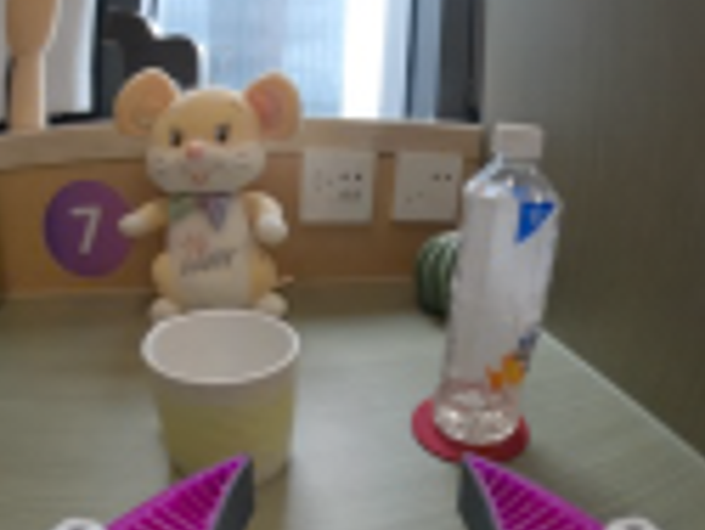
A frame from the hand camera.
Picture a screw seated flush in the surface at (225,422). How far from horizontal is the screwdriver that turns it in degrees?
4

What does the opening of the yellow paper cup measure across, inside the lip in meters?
0.085

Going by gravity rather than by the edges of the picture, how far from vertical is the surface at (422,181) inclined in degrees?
1

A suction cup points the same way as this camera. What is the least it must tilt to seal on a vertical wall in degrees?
19

